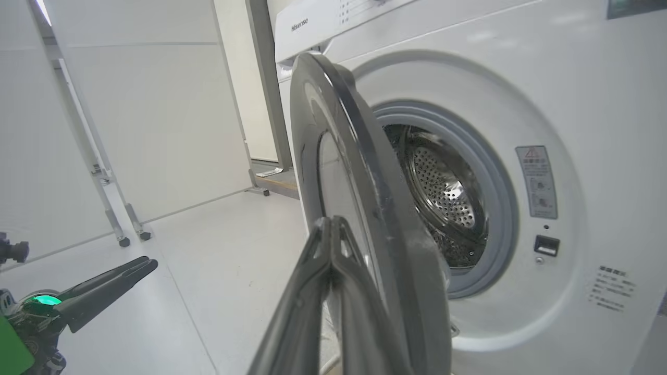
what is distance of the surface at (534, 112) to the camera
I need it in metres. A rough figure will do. Approximately 0.26 m
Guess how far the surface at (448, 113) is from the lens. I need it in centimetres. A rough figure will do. Approximately 34 cm
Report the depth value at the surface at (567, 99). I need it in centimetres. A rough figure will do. Approximately 24 cm
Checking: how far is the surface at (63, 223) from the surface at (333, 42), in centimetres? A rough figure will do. Approximately 204 cm
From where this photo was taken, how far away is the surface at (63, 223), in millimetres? Approximately 1530 mm
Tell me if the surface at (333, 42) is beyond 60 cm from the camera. No
